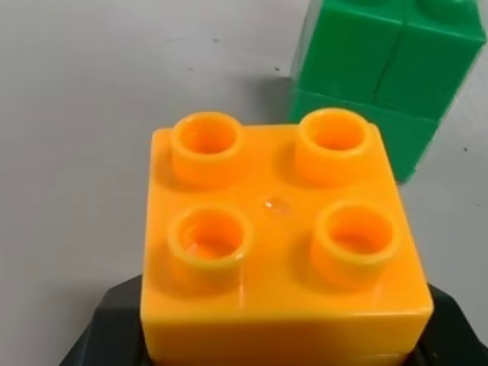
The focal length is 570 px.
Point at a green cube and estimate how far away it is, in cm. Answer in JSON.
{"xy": [442, 39], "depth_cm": 10.9}
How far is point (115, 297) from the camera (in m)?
0.085
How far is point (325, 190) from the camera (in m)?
0.076
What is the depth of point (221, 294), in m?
0.066
